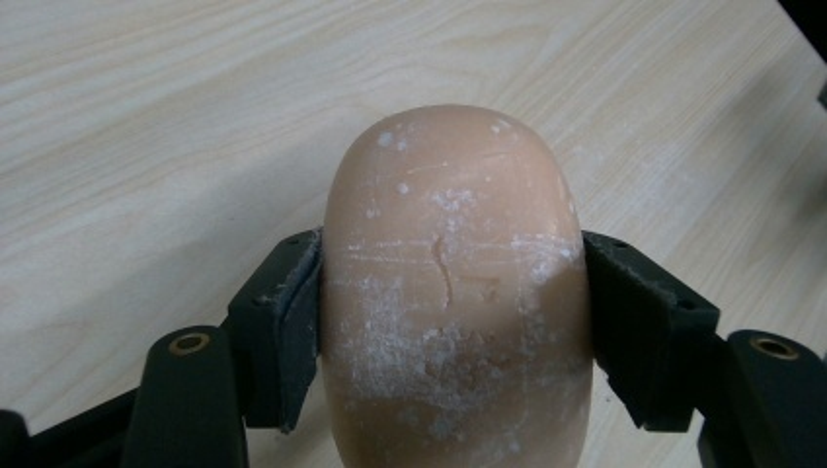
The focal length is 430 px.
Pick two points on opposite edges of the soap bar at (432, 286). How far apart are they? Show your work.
Real span: about 5.1 cm
Edges: (322, 286), (586, 286)
Span in the image = 586 - 322 = 264 px
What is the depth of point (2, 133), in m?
0.133
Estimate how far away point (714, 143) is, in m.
0.258
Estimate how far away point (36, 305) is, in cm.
12.5
